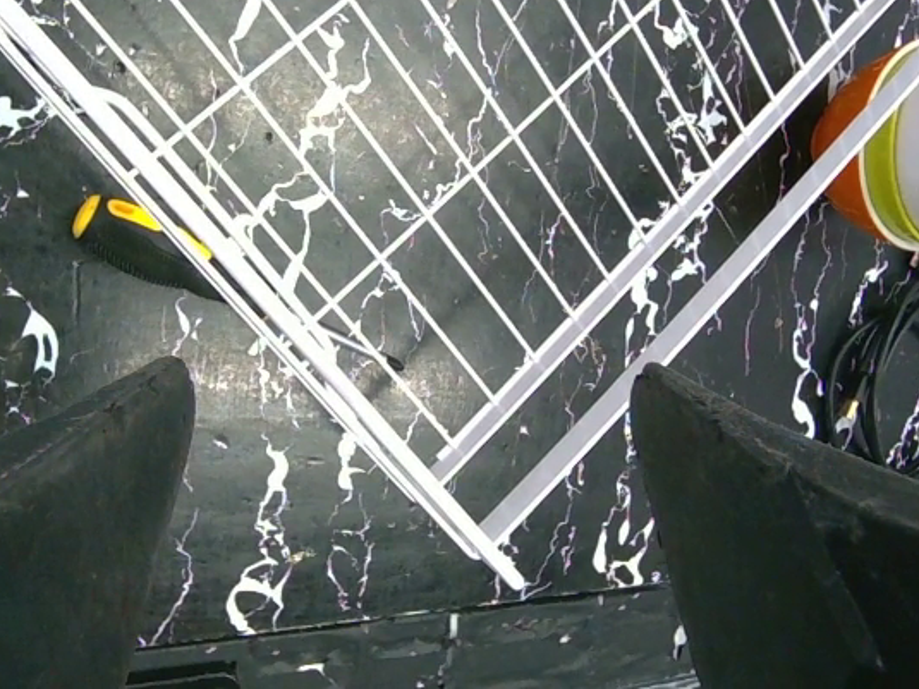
tcp to the yellow-and-black screwdriver along the approach axis, how far
=> Approximately 110 mm.
State the lateral offset of the yellow-and-black screwdriver with respect to the gripper tips.
=> 111 mm to the left.
